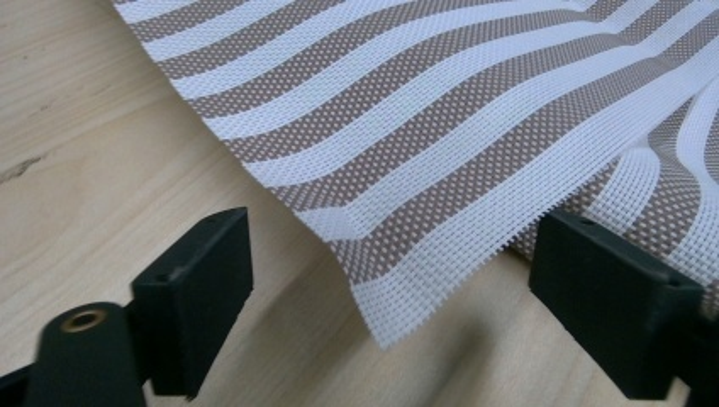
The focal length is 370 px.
From the camera, how far is the spot at pixel [533, 248]? Roughly is fine.
It's 118 millimeters away.
Quick one: depth of the spot at pixel [629, 207]? Roughly is fine.
I'd say 101 millimeters.
What's the z-distance of the spot at pixel [399, 206] from the camera? Roughly is fine.
It's roughly 112 millimeters from the lens.
Quick one: depth of the spot at pixel [551, 345]? Roughly is fine.
Depth: 114 millimeters.
What's the z-distance of the spot at pixel [455, 133] from the camera? Roughly is fine.
Estimated at 120 millimeters.
How far off is the spot at pixel [2, 277] from whoever took this picture? Roughly is fine.
I'd say 110 millimeters.
What's the depth to the spot at pixel [438, 202]? Roughly is fine.
The spot at pixel [438, 202] sits about 96 millimeters away.
how far between the spot at pixel [629, 207] and the spot at pixel [438, 202]
Roughly is fine.
approx 54 millimeters
